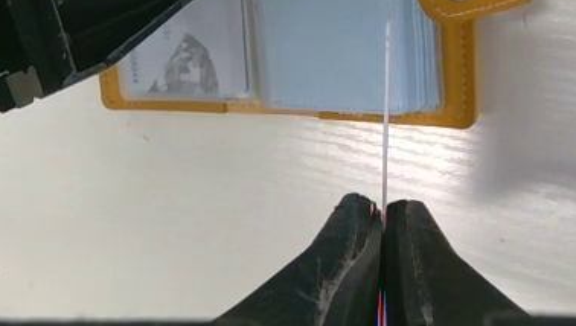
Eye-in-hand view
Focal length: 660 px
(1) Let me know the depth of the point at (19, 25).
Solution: Somewhere near 0.162 m.
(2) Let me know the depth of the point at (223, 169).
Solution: Somewhere near 0.270 m.
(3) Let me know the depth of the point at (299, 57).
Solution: Somewhere near 0.224 m.
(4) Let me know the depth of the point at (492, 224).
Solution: Somewhere near 0.215 m.
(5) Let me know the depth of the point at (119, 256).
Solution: Somewhere near 0.316 m.
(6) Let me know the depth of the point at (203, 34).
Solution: Somewhere near 0.245 m.
